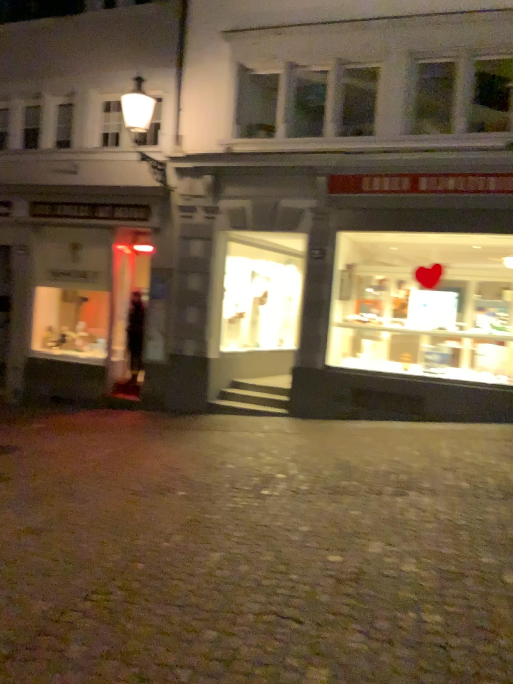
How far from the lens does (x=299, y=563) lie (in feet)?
10.8

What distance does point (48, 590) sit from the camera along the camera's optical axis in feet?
10.0

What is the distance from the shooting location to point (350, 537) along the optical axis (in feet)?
12.2

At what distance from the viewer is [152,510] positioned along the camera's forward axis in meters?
4.27

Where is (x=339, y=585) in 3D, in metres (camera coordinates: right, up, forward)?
(0.44, -1.32, 3.01)

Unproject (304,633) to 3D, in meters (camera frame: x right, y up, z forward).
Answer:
(0.22, -1.32, 2.53)

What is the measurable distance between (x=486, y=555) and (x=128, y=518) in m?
2.41

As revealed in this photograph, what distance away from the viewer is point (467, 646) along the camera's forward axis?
93.5 inches

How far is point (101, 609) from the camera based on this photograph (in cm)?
281

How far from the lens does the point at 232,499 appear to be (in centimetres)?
445

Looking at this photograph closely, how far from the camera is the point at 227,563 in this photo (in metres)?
3.31

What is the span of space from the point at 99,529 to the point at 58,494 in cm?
87

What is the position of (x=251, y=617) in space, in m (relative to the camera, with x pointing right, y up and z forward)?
(-0.02, -1.33, 2.69)

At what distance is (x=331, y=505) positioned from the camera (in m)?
4.34
